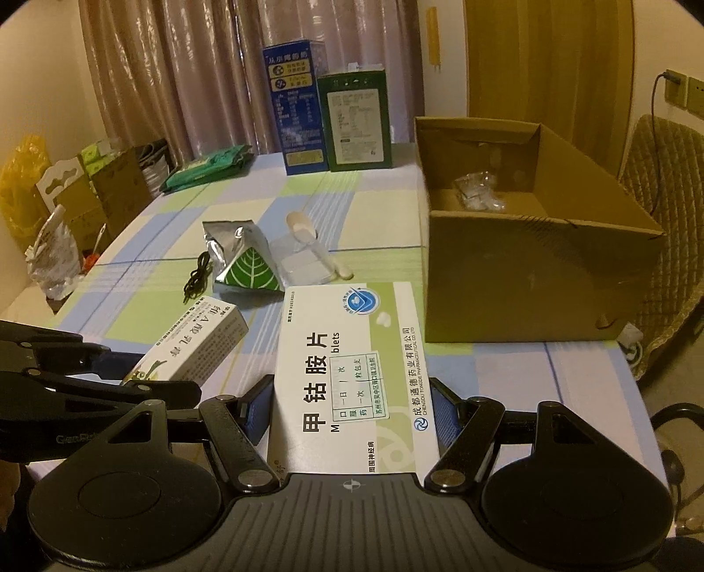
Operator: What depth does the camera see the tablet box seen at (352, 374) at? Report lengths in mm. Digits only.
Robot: 130
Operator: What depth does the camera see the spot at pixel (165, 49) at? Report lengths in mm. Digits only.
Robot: 1101
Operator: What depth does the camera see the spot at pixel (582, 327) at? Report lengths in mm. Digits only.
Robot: 252
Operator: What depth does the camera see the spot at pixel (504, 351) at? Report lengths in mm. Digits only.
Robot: 275
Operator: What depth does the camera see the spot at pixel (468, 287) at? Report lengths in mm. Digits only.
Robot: 244
